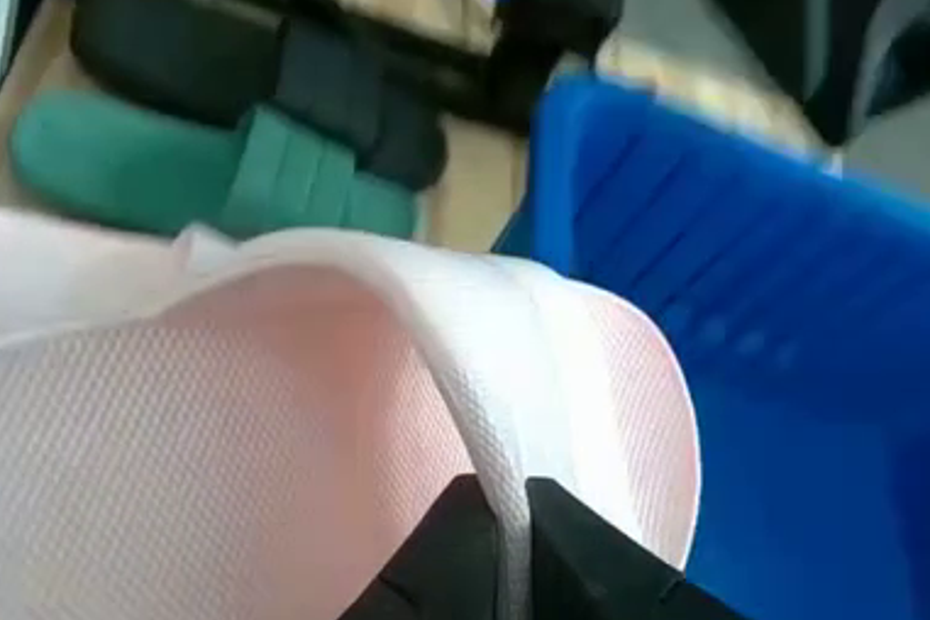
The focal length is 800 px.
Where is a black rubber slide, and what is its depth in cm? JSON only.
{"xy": [189, 59], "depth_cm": 55.0}
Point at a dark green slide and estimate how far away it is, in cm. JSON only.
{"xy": [135, 169], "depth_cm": 51.2}
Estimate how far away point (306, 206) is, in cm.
51.7
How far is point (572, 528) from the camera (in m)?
0.086
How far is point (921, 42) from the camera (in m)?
0.302
